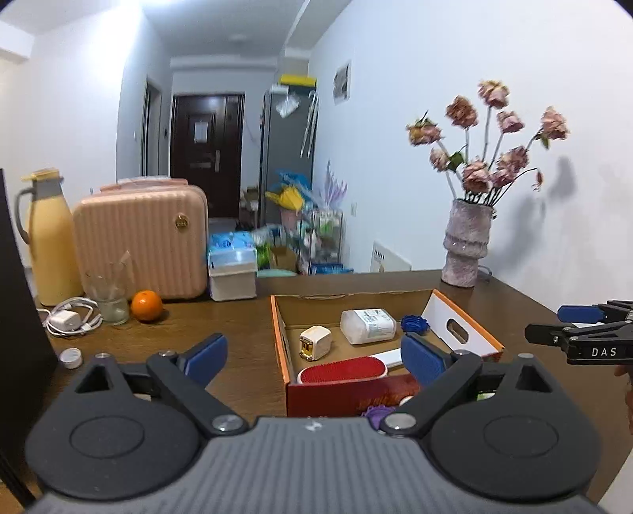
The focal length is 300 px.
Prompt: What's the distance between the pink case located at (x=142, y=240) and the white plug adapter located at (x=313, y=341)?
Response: 15.1 in

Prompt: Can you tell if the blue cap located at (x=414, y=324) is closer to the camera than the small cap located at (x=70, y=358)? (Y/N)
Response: N

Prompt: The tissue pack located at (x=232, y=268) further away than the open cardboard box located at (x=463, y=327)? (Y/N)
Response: Y

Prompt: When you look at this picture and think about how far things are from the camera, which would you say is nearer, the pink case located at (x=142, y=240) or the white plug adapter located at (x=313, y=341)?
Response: the white plug adapter

